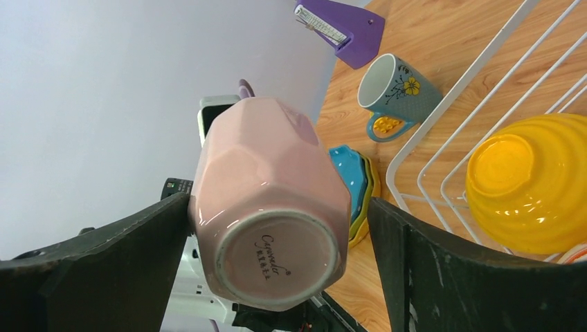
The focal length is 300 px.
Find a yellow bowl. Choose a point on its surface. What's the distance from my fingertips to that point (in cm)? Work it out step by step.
Where the fingertips would meet: at (278, 200), depth ≈ 14.9 cm
Yellow bowl: at (527, 167), depth ≈ 22.6 cm
Forward = object depth − fingertip depth = 22.6 − 14.9 = 7.7 cm
Right of the fingertips ≈ 18.8 cm
Down from the fingertips ≈ -1.5 cm
Total distance = √(forward² + right² + down²) = √(7.7² + 18.8² + (-1.5)²) = 20.4 cm
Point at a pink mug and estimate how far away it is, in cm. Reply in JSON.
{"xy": [270, 202], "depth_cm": 10.2}
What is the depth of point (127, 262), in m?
0.091
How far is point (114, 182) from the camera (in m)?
0.726
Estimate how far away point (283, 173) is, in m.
0.111
